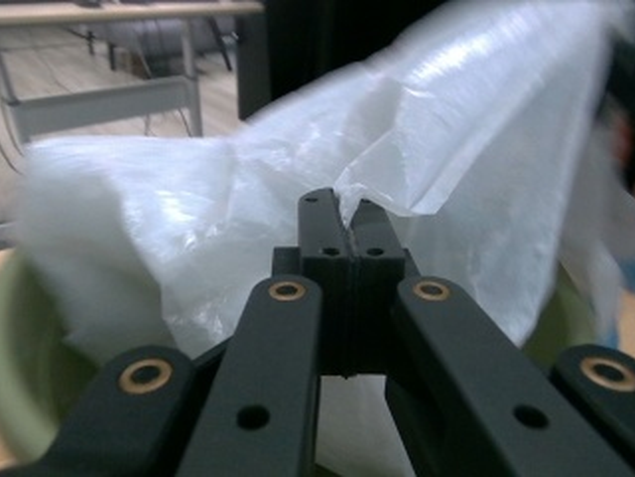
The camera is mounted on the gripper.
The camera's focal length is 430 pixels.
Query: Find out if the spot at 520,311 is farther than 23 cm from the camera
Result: No.
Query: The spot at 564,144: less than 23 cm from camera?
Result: Yes.
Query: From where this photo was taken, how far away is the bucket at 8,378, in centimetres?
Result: 11.5 cm.
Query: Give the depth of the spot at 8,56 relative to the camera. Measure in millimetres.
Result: 3581 mm.
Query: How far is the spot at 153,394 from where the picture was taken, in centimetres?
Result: 5.8 cm.
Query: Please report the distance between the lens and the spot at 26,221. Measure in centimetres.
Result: 15.6 cm.
